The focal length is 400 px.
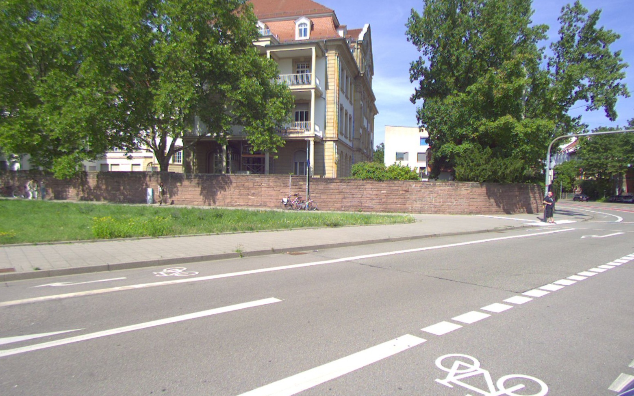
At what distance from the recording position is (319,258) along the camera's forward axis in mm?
9701

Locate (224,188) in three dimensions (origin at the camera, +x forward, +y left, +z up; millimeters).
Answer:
(28246, 6563, 675)

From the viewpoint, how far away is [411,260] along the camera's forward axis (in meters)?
9.46

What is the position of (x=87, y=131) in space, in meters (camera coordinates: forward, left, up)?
(25.19, 14.64, 4.10)

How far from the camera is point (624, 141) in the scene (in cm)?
7730

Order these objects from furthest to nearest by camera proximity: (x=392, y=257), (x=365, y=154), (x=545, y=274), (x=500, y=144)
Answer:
(x=365, y=154)
(x=500, y=144)
(x=392, y=257)
(x=545, y=274)

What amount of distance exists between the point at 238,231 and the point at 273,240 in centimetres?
183

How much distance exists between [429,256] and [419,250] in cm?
117

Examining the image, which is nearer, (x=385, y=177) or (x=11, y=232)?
(x=11, y=232)

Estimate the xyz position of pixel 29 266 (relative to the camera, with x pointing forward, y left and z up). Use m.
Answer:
(7.26, 5.31, -1.21)

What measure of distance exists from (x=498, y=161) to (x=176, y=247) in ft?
82.1

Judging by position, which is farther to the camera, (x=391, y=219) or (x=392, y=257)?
(x=391, y=219)

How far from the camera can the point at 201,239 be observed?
1128cm

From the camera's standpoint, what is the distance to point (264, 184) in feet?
90.7

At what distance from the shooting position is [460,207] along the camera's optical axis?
95.7 feet

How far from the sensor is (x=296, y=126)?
38.2 m

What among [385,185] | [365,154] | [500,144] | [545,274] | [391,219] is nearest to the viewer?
[545,274]

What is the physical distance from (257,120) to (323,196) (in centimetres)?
682

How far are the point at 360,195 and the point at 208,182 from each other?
35.3ft

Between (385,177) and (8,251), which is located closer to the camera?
(8,251)

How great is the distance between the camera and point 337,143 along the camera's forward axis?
3987 centimetres

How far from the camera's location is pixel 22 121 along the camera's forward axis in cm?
2931

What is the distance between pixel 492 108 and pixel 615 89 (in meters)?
7.32
